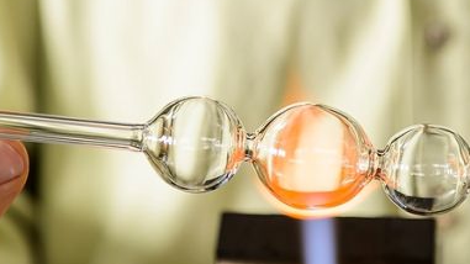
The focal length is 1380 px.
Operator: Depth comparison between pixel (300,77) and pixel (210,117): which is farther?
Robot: Pixel (300,77).
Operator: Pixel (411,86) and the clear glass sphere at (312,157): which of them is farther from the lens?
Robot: Pixel (411,86).
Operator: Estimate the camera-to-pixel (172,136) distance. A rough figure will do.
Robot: 36 cm.
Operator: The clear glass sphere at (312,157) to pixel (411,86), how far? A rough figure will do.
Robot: 14 cm.
